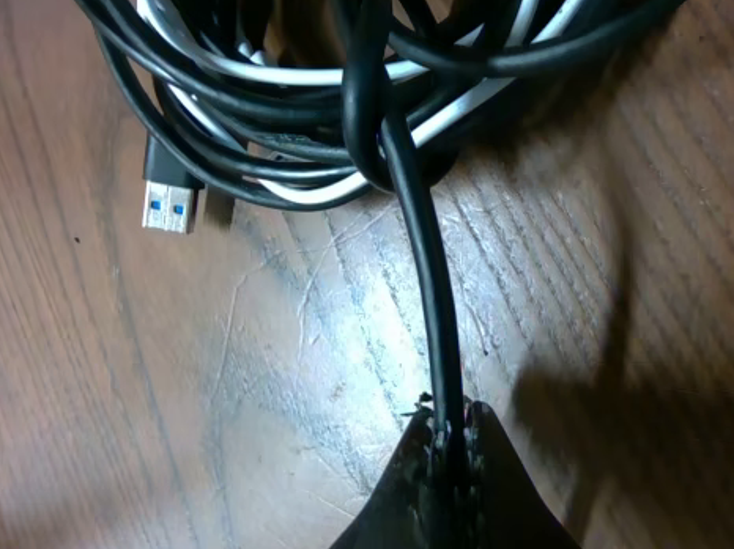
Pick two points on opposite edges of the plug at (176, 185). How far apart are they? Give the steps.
Physical size ~ 1.4 cm
Opposite edges: (147, 183), (201, 188)
Apparent size = sqrt((201 - 147)**2 + (188 - 183)**2) = 54 px
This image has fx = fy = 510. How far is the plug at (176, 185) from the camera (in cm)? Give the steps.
Depth = focal length * physical size / apparent size = 510 * 1.4 / 54 = 13.2 cm
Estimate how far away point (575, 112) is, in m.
0.101
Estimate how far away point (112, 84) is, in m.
0.160
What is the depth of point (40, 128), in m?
0.177
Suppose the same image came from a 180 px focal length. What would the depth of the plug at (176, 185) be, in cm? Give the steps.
Depth = focal length * physical size / apparent size = 180 * 1.4 / 54 = 4.7 cm
